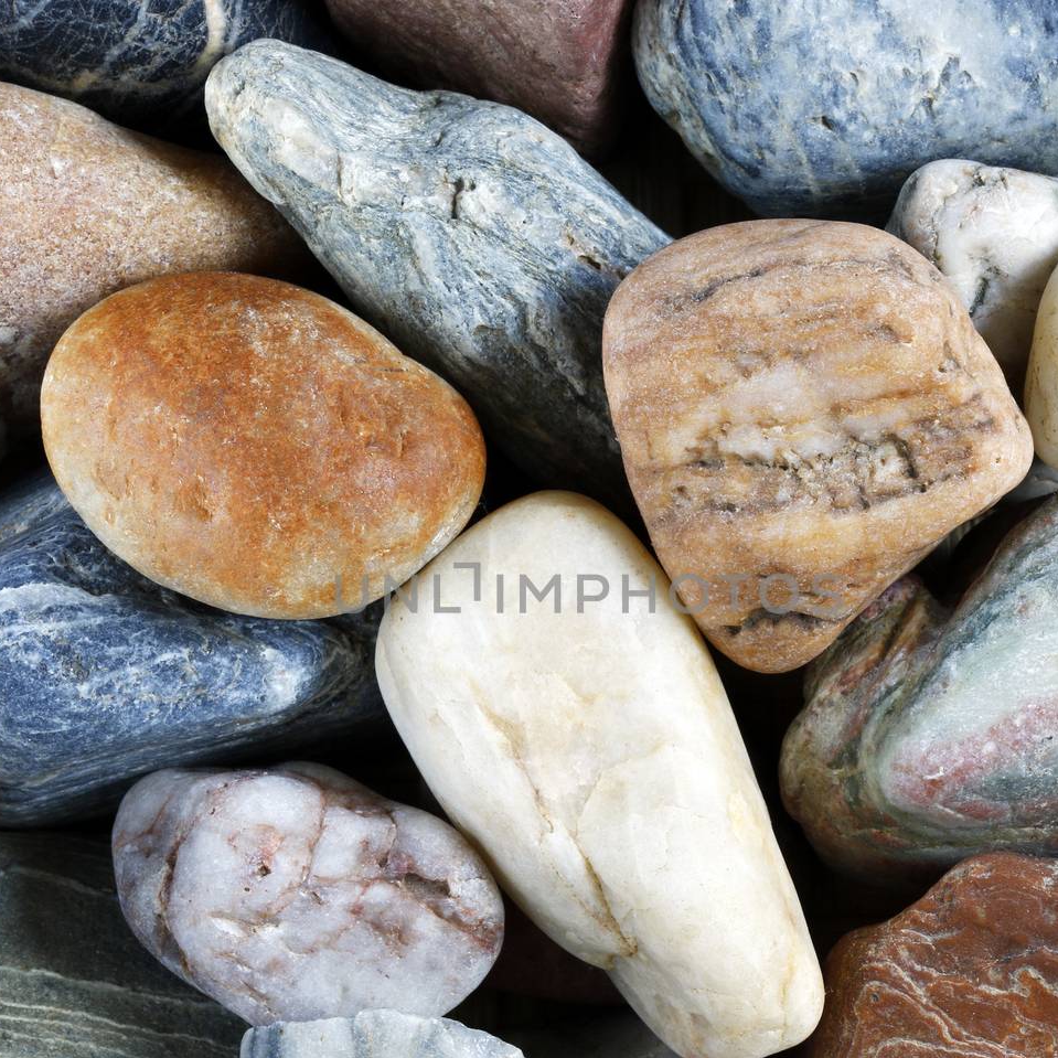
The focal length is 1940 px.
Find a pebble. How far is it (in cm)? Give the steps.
Position in the image: (605, 771)
Opposite edges: (461, 538), (769, 1053)
Size in pixels = √((769 - 461)² + (1053 - 538)²) = 600 px
True size ≈ 5.3 cm
Distance from the camera = focal length · true size / size in pixels = 1940 · 5.3 / 600 = 17.1 cm
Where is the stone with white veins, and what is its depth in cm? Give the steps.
Position in the image: (449, 238)
Opposite edges: (252, 44), (626, 485)
Size in pixels = √((626 - 252)² + (485 - 44)²) = 578 px
True size ≈ 5.3 cm
Distance from the camera = focal length · true size / size in pixels = 1940 · 5.3 / 578 = 17.8 cm
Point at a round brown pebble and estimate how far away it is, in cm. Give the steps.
Position in the image: (255, 444)
Opposite edges: (46, 376), (467, 514)
Size in pixels = √((467 - 46)² + (514 - 376)²) = 443 px
True size ≈ 3.9 cm
Distance from the camera = focal length · true size / size in pixels = 1940 · 3.9 / 443 = 17.1 cm
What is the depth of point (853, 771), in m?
0.180
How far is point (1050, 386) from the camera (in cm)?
17.4
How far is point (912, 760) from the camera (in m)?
0.174
